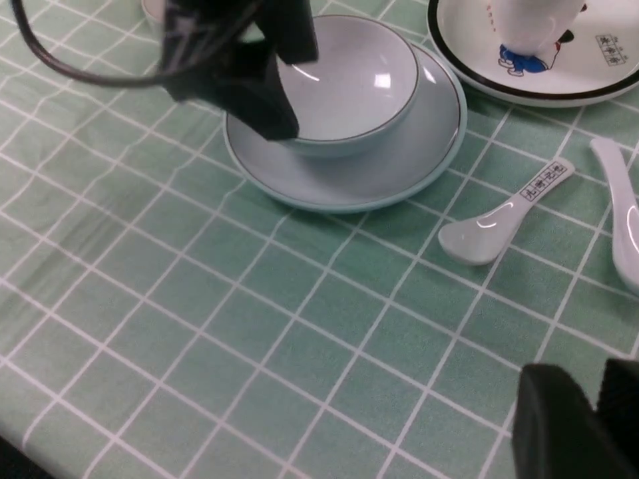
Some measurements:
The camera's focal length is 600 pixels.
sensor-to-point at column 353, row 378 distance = 366 millimeters
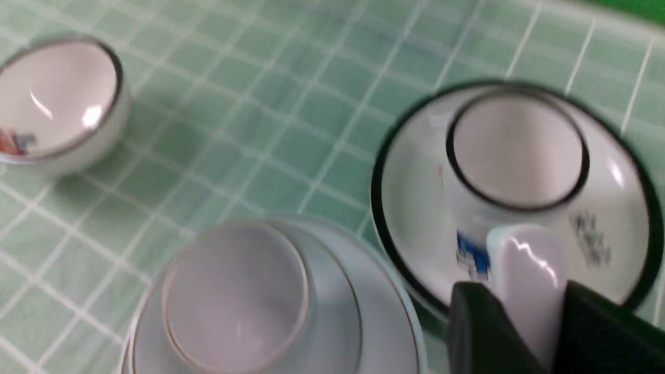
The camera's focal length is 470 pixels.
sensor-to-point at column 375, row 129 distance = 375 millimeters
